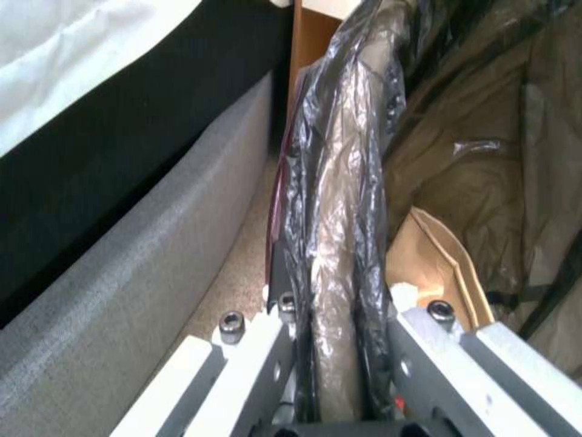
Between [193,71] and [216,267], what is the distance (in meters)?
0.237

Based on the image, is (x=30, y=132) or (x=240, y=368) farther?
(x=30, y=132)

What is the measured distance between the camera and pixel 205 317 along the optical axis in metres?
0.468

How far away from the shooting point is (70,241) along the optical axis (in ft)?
0.870

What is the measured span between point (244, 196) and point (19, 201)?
0.339 m

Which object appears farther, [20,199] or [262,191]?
[262,191]

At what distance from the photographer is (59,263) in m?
0.262

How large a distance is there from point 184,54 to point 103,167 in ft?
0.407

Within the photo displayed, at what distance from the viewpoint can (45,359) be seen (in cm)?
24.4

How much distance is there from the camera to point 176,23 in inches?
9.56

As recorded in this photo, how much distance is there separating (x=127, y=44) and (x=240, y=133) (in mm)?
252

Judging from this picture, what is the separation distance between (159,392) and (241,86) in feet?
1.475

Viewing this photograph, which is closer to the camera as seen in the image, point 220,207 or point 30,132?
point 30,132

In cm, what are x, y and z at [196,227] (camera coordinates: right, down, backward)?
(-12.7, 0.5, -39.9)

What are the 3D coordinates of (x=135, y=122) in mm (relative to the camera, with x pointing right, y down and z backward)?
(-152, -73, -291)

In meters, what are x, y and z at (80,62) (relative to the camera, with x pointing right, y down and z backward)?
(-0.137, -0.078, -0.192)

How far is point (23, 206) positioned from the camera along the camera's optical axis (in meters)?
0.217

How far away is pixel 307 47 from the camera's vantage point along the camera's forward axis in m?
0.557

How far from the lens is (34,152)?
0.689 feet

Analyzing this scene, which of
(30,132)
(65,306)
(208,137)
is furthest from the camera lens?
(208,137)

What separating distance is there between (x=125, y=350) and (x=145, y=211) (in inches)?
4.72

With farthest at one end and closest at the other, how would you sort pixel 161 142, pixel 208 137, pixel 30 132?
pixel 208 137 → pixel 161 142 → pixel 30 132

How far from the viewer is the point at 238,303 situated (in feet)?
1.610
